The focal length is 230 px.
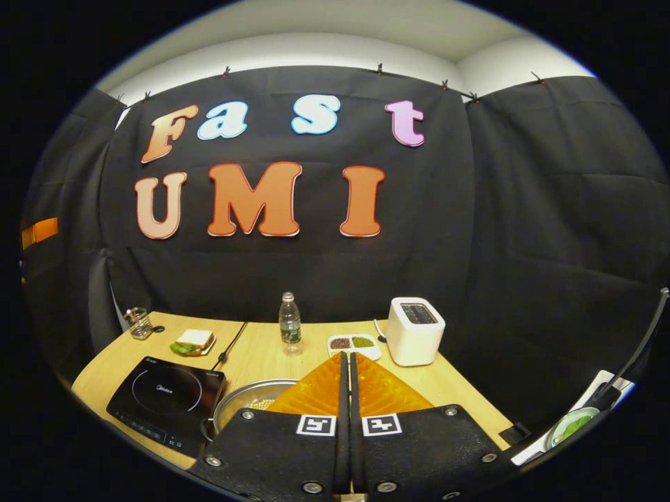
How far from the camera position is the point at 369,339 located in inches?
25.48

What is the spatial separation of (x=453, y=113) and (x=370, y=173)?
648 mm

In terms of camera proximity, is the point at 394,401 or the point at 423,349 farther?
the point at 423,349

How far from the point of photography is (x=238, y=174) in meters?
0.73

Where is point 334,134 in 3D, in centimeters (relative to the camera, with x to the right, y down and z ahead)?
(-0.7, -50.8, 75.9)

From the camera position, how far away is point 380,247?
86.8cm

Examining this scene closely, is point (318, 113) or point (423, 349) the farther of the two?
point (318, 113)

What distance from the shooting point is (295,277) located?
848 mm

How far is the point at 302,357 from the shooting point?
583 mm

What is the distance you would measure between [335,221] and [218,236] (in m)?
0.45

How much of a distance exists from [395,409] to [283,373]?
1.785 feet

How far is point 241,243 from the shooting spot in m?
0.79

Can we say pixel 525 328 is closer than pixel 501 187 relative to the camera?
Yes

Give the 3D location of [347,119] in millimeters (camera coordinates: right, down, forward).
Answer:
(41, -598, 753)

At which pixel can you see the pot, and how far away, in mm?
[247, 401], 345 mm

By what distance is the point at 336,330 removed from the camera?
0.75 metres

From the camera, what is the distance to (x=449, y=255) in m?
0.92

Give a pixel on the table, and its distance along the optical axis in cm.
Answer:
[456, 390], 37.9 cm

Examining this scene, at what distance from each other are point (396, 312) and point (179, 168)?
1.00 metres

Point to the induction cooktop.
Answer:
[166, 397]
